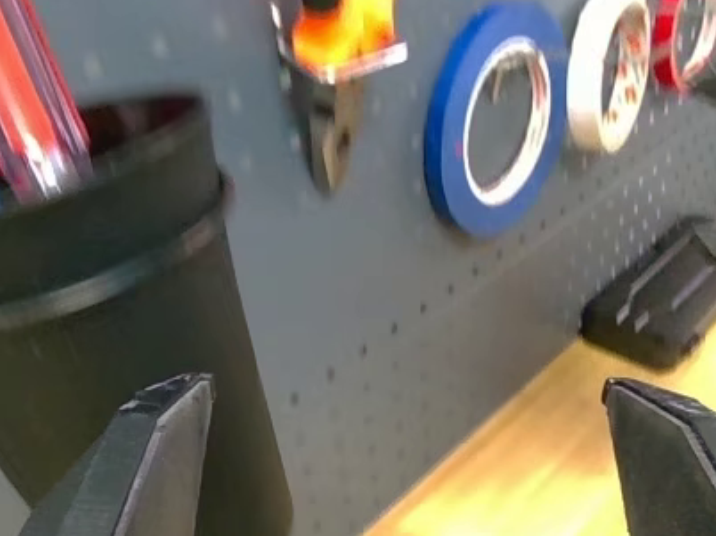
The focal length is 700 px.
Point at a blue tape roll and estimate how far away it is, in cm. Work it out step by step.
Position in the image: (508, 22)
Opposite edges: (479, 236), (513, 0)
Apparent span = sqrt((513 - 479)^2 + (236 - 0)^2) = 238 px
True span ≈ 11.6 cm
Depth = focal length * true span / apparent span = 700 * 11.6 / 238 = 34.1 cm
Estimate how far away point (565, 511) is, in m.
0.443
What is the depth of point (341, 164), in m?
0.297
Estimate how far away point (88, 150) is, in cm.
17.8
